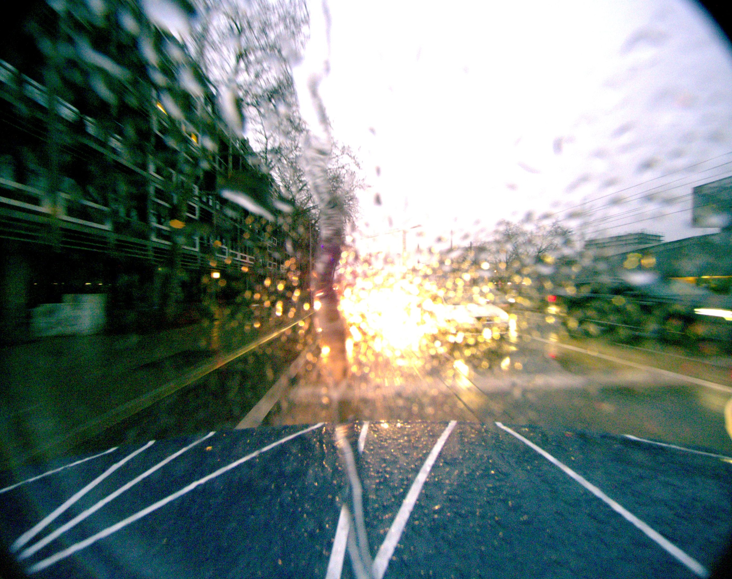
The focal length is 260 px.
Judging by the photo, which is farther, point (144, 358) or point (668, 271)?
point (668, 271)

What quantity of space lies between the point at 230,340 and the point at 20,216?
933 centimetres

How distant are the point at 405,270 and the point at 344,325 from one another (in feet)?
140

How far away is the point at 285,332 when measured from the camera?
10.3m

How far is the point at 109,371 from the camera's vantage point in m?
5.13

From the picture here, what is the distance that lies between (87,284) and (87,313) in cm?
1349

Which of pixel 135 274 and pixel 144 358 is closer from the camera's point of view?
pixel 144 358

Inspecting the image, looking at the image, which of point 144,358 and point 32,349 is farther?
point 32,349

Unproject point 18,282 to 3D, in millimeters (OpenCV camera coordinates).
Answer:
(-14105, -404, 10389)

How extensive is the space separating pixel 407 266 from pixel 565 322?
4436cm

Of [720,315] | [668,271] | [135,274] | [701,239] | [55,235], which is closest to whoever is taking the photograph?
[720,315]

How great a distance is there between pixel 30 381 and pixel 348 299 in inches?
339

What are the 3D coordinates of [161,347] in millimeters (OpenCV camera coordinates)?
(-5732, 1524, 7142)

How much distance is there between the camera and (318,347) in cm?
765

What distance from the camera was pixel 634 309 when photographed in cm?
658

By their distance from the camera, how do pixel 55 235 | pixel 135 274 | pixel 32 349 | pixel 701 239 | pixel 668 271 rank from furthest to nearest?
pixel 668 271 → pixel 701 239 → pixel 135 274 → pixel 55 235 → pixel 32 349

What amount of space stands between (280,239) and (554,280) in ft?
188

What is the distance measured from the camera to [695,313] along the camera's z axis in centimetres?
554

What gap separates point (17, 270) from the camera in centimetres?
1037

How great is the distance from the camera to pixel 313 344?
799 centimetres

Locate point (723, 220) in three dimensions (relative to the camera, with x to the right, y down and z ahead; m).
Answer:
(39.81, -8.02, 28.74)

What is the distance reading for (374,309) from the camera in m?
10.5

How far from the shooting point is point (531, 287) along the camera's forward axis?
62.7 m
